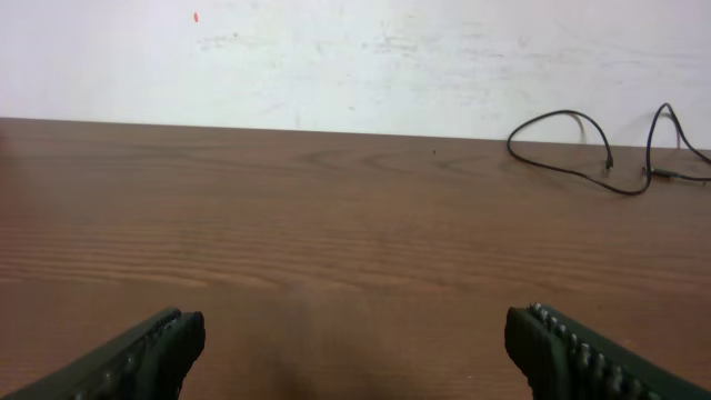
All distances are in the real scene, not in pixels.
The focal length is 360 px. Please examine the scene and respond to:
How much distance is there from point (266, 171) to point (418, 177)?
0.207m

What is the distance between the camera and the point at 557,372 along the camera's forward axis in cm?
7.5

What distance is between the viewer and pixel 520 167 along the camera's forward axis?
0.547 m

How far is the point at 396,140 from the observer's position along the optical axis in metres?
0.595

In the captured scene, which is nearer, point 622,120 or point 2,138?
point 2,138

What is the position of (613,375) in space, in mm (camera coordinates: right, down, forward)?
(45, 31, 63)

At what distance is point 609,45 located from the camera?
550 mm

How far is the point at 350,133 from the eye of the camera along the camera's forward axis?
61.1 cm

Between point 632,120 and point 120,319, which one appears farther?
point 632,120

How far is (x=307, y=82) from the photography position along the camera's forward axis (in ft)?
1.854

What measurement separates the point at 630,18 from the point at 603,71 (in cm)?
7.7

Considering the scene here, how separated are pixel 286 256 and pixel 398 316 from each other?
4.87 inches

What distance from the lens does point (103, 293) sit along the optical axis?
0.984ft

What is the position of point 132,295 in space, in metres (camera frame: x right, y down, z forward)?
(-0.190, 0.080, 0.301)

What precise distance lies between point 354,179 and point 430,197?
0.335 feet

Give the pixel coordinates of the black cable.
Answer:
(609,165)

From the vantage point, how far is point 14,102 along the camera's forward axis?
564mm

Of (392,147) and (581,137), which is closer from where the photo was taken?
(392,147)
